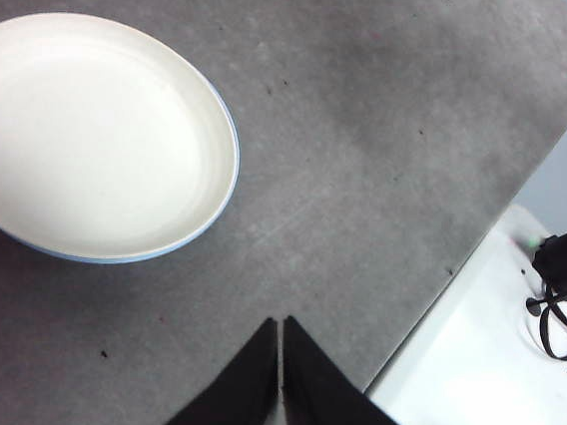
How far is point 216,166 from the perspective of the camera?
359 millimetres

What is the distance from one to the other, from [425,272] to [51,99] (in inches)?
13.84

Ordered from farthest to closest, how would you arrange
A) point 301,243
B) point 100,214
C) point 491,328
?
1. point 491,328
2. point 301,243
3. point 100,214

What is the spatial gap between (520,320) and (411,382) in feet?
0.507

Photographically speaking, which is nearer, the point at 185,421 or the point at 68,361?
the point at 185,421

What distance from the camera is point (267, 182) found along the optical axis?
15.92 inches

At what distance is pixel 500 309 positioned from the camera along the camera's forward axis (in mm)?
452

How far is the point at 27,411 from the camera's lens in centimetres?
27.0

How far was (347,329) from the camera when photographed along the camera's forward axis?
0.378m

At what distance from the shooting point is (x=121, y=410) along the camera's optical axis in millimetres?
290

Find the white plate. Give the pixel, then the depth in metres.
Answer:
[78, 131], 0.340 metres

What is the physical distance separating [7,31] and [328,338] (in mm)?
324

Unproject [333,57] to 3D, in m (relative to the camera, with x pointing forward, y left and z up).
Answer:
(0.504, -0.055, 0.171)

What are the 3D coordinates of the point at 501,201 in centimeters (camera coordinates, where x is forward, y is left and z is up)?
(52.0, -24.8, 1.3)

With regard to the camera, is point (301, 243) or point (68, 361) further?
point (301, 243)

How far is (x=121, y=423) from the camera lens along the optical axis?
287 millimetres

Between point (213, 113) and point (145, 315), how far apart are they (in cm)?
16.7

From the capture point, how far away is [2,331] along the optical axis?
0.281 metres
